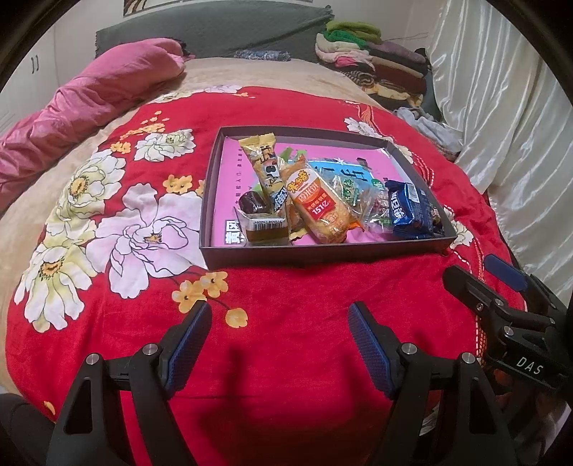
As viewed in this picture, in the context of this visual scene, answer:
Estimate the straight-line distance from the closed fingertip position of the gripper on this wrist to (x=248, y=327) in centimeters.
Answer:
5.2

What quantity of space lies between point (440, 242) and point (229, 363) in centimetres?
25.6

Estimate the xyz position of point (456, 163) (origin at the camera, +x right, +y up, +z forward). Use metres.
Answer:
(1.146, 0.537, 1.045)

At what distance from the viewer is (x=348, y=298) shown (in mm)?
190

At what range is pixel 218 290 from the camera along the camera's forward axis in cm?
17.0

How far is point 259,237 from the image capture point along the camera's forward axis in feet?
0.596

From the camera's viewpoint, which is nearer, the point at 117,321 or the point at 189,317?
the point at 189,317

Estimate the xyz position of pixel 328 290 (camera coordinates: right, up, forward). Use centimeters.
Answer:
(4.2, -4.0, 19.2)

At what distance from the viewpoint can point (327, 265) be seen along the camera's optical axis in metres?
0.205

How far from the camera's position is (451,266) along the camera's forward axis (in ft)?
0.385

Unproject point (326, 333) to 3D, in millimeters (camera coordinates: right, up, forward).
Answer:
(37, -72, 170)

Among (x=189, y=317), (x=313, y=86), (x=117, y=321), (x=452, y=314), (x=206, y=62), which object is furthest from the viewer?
(x=206, y=62)

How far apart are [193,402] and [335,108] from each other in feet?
2.111

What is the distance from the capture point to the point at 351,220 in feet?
0.628

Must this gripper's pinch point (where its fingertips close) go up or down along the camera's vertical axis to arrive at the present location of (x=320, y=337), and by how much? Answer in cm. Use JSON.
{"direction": "down", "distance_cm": 4.0}

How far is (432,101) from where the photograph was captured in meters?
1.177

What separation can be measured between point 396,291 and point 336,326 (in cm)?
7.7

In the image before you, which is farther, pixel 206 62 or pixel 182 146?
pixel 206 62

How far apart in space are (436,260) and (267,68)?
120.6cm

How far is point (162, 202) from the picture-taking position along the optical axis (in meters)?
0.228

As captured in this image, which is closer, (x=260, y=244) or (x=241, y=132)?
(x=260, y=244)

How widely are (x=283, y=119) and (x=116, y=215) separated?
0.355 metres

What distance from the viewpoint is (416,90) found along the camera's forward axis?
1.213 m

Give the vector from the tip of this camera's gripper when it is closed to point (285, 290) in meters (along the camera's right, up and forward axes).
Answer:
(0.003, -0.004, 0.055)

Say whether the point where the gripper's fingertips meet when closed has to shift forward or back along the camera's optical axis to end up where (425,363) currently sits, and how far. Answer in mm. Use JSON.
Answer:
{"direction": "back", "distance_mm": 70}

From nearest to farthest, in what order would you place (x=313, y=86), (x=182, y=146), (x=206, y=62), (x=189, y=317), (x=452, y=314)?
(x=189, y=317)
(x=452, y=314)
(x=182, y=146)
(x=313, y=86)
(x=206, y=62)

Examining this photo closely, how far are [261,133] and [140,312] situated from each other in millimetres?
296
